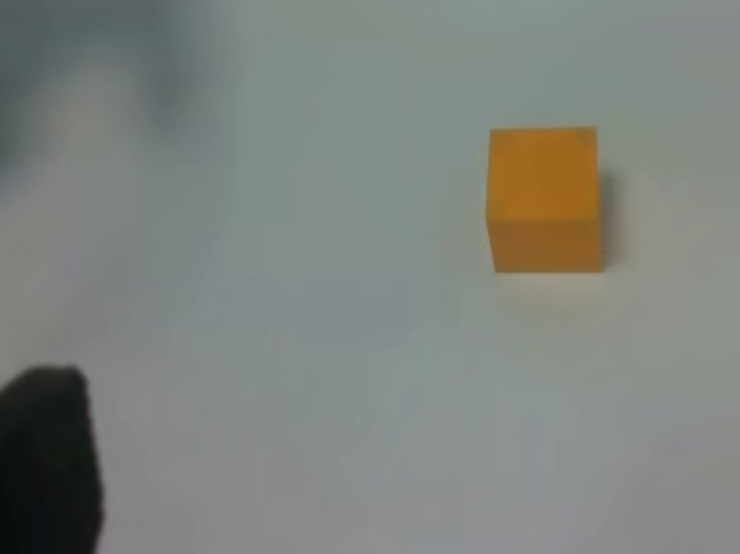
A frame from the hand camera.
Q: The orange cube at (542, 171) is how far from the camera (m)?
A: 0.388 m
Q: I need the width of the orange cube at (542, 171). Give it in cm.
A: 4.0 cm
